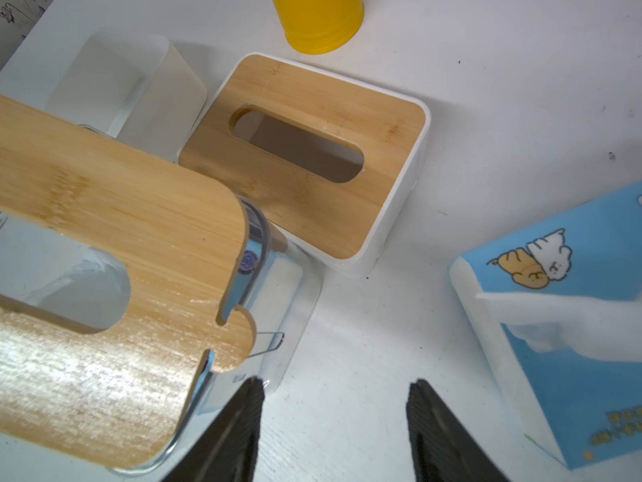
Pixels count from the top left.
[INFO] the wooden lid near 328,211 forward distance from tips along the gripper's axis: 10.3 cm.
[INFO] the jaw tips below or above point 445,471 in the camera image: Above.
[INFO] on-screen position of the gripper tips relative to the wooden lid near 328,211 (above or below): Below.
